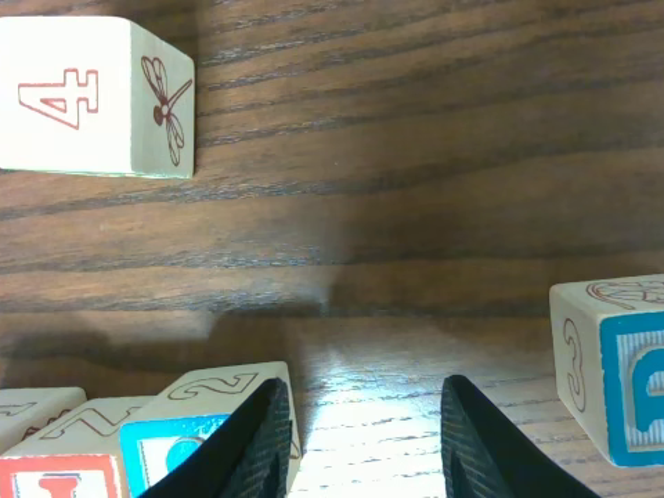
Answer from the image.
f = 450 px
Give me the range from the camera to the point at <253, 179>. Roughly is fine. 12 cm
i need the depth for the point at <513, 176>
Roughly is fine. 11 cm
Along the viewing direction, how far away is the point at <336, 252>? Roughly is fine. 12 cm
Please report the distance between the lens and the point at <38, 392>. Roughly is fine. 13 cm
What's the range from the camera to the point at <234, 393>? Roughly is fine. 11 cm
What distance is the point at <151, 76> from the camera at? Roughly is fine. 10 cm
